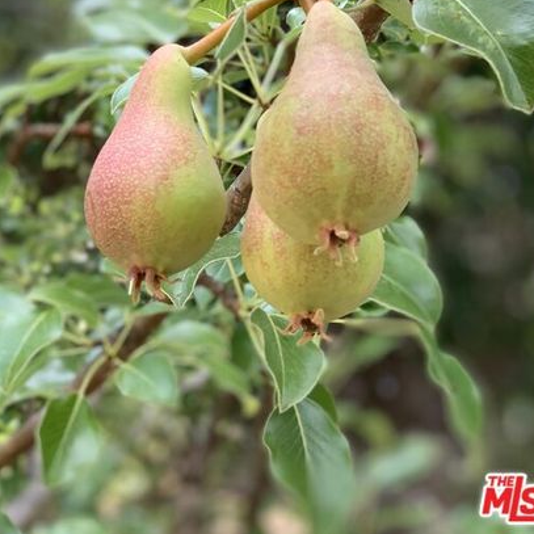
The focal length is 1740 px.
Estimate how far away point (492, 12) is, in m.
0.609
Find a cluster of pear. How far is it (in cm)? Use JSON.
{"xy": [293, 177], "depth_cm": 54.5}
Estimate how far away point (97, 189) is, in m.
0.570
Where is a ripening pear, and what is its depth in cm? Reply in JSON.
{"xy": [156, 179], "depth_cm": 55.9}
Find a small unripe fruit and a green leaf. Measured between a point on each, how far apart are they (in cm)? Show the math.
Small unripe fruit: pixel (307, 270), depth ~ 57.1 cm
Green leaf: pixel (497, 29), depth ~ 60.6 cm
Gap across the image ~ 10.6 cm
Depth gap = 60.6 - 57.1 = 3.5 cm
Distance = sqrt(gap across the image**2 + depth gap**2) = sqrt(10.6**2 + 3.5**2) = 11.2 cm
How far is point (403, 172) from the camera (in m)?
0.550
